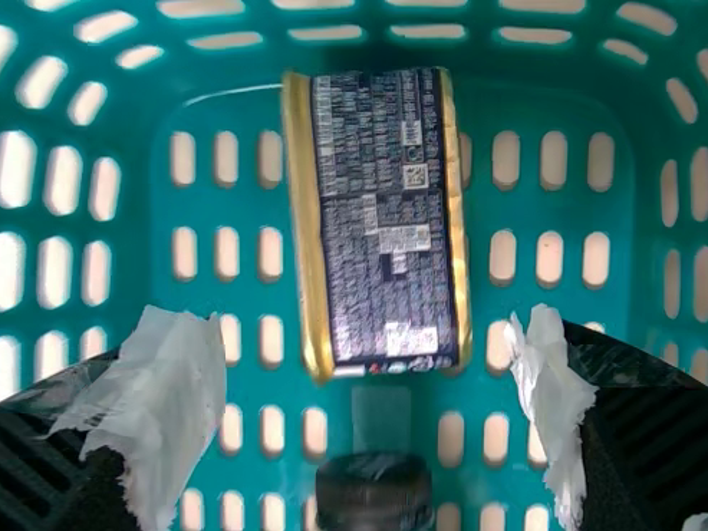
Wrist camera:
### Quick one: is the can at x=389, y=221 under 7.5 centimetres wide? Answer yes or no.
Yes

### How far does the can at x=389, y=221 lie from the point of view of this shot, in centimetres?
I'd estimate 17.3 centimetres.

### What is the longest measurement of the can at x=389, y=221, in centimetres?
I'd guess 9.2 centimetres.

